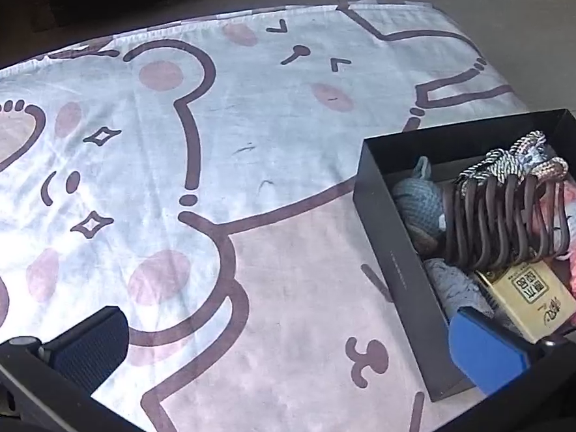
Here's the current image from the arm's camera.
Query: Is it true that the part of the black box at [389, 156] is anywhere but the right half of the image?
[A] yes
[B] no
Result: [B]
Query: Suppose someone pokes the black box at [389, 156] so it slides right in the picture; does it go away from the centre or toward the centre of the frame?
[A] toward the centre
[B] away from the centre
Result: [B]
